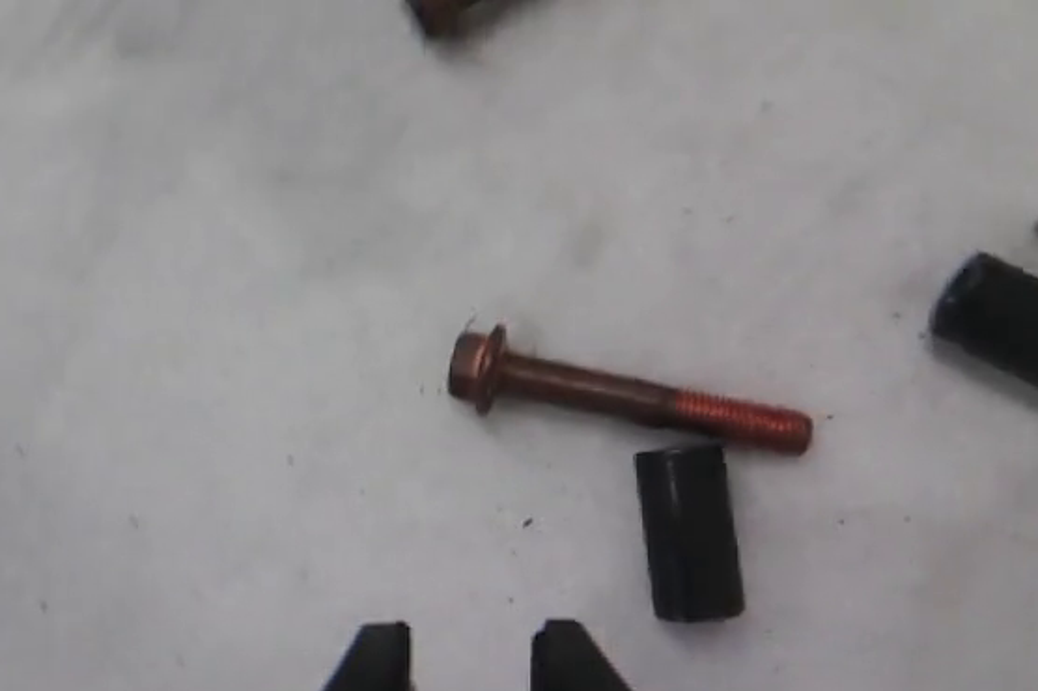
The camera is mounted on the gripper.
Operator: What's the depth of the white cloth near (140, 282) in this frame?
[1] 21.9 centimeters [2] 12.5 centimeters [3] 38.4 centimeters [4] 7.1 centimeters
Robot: [1]
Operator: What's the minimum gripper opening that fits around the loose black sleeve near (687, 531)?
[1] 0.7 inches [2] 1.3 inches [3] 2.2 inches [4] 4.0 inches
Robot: [1]
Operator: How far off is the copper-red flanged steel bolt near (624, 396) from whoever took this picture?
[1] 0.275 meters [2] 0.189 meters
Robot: [2]
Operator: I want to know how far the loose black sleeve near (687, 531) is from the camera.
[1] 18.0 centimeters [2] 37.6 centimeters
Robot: [1]
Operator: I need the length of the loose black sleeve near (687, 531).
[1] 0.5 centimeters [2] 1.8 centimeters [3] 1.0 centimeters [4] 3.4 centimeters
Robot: [4]
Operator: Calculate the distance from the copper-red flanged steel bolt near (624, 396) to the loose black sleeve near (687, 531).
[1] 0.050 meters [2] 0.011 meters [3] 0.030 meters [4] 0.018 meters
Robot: [3]
